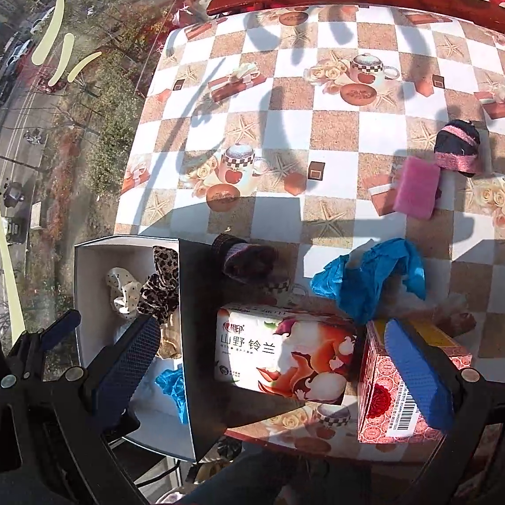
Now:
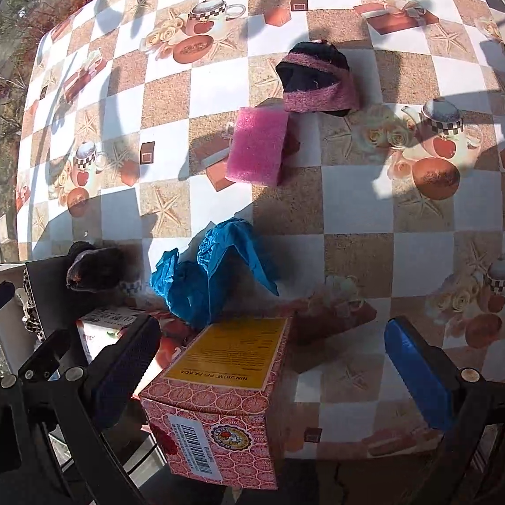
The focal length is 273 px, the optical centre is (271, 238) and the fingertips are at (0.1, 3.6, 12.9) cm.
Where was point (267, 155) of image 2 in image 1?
[426, 197]
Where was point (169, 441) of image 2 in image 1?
[384, 400]
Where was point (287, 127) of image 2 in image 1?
[439, 179]
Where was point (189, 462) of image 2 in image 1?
[392, 420]
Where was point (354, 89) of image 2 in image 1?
[479, 159]
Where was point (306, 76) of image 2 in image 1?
[458, 144]
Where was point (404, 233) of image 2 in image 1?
[499, 265]
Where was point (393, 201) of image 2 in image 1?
[494, 242]
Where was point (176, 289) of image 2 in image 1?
[343, 290]
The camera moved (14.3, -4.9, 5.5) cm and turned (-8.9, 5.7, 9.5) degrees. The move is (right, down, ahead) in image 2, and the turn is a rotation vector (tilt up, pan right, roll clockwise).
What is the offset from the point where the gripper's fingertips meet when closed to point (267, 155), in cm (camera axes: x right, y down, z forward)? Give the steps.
Match in image 1: (426, 197)
Lens distortion: too large to triangulate
Estimated depth ≈ 22.7 cm
Right of the camera ≈ -0.3 cm
Down from the camera ≈ -7.2 cm
From the fingertips = (right, down, depth) - fingertips = (-0.3, -7.2, 22.7) - (0.1, 3.6, 12.9) = (-0.4, -10.8, 9.8) cm
Is that point where the fingertips would close? no
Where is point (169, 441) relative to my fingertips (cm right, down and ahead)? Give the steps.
Match in image 1: (384, 400)
Lens distortion: too large to triangulate
Estimated depth ≈ 12.5 cm
Right of the camera ≈ -6.3 cm
Down from the camera ≈ 12.6 cm
From the fingertips = (right, down, depth) - fingertips = (-6.3, 12.6, 12.5) - (0.1, 3.6, 12.9) = (-6.4, 9.0, -0.4) cm
Is that point where the fingertips would close? no
